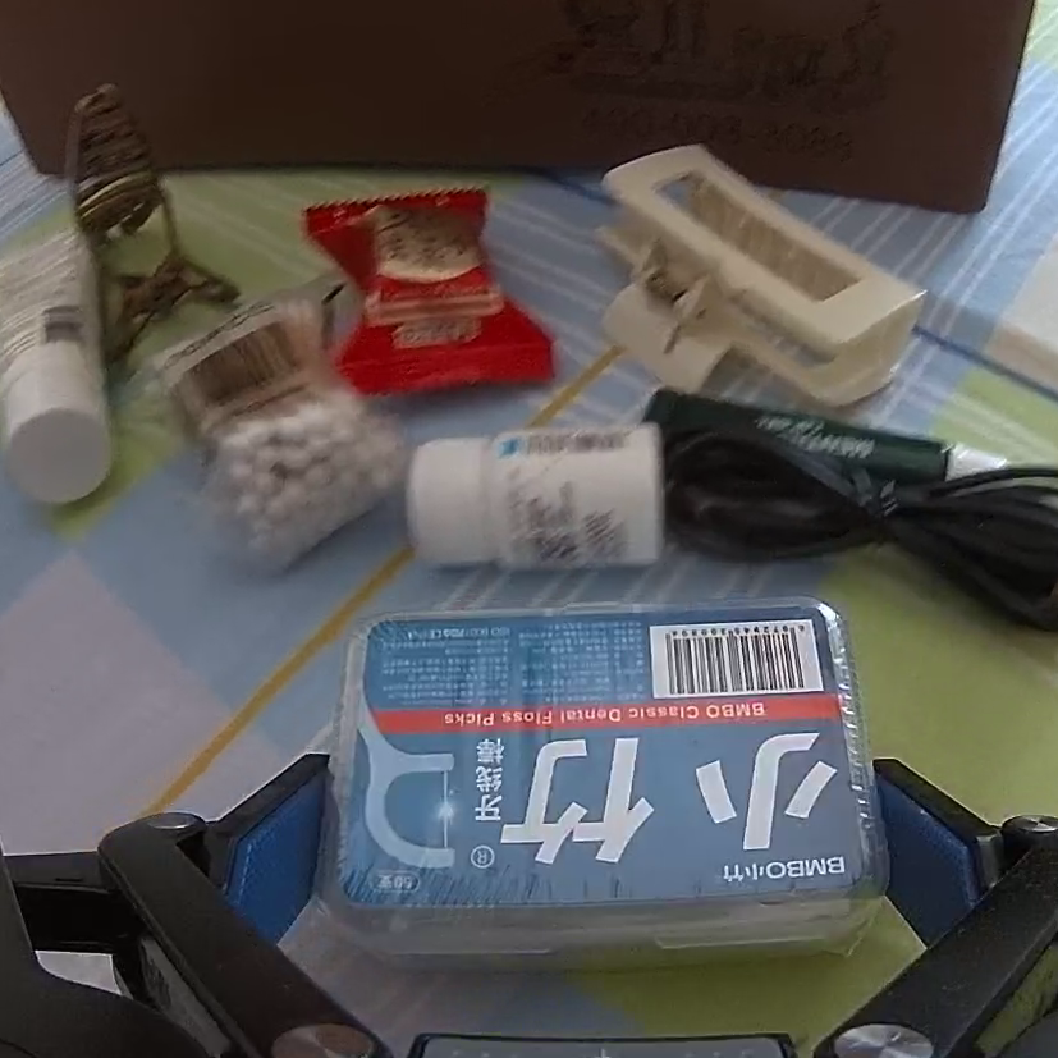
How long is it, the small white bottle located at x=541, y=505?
About 51 mm.
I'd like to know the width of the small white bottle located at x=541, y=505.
About 27 mm.
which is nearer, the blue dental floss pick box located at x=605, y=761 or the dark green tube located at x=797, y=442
The blue dental floss pick box.
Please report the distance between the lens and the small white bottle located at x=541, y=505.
About 178 mm.
